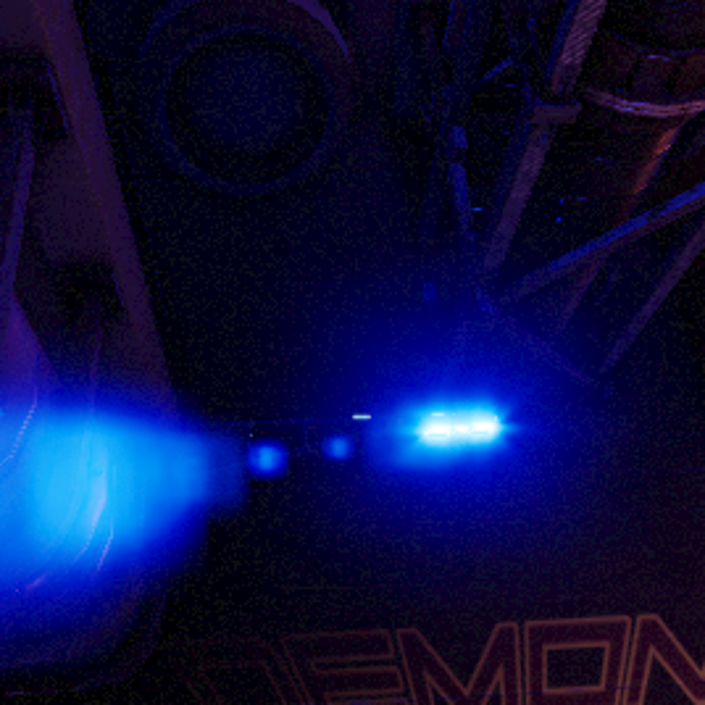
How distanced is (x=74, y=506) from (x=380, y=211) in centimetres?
853

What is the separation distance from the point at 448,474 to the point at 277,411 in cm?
222

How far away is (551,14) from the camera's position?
6814 millimetres

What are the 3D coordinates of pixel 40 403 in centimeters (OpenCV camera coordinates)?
(-164, 28, 431)

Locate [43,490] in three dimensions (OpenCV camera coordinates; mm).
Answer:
(-1735, 786, 4556)

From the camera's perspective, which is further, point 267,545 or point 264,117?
point 264,117

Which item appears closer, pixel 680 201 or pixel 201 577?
pixel 680 201

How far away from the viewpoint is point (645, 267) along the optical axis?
12.1 m

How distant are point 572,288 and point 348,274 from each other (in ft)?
11.3

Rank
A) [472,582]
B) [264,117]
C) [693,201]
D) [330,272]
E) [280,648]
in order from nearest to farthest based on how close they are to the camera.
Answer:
1. [693,201]
2. [280,648]
3. [472,582]
4. [264,117]
5. [330,272]

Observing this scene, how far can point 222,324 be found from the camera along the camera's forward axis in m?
11.0

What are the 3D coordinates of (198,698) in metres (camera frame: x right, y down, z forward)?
(-1.61, 3.62, 8.31)

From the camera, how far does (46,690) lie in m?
7.06

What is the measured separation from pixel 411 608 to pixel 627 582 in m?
2.47

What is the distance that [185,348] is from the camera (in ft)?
35.4

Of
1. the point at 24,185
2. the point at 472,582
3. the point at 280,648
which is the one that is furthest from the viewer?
the point at 472,582

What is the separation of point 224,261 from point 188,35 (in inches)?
116

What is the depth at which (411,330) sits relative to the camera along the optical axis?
11.2m

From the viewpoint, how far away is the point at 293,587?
9064mm

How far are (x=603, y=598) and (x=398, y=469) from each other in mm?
2715

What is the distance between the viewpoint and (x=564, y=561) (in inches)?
373

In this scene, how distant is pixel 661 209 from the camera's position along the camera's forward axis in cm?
767
